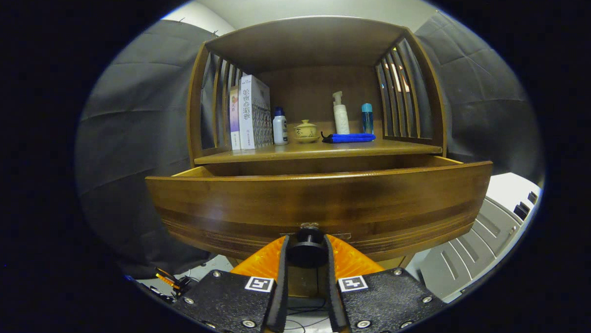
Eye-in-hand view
The distance between the lens and pixel column 298, row 167 is 347 millimeters.
The blue bottle at column 367, row 118 sits 482 millimeters from the camera.
The distance from the camera to the pump bottle at column 341, row 114 comes out to 506 millimeters.
The direct distance between the countertop at column 316, row 150 and the lidded ceramic pot at column 306, row 132 works out to 219 millimeters.
The estimated depth of the small white bottle at column 280, row 128 from the camera is 491 millimeters.
The distance from the camera to the countertop at column 316, row 150 comes out to 296 millimeters.
The distance from the camera to the lidded ceramic pot at column 306, row 132 comes out to 497 millimeters.
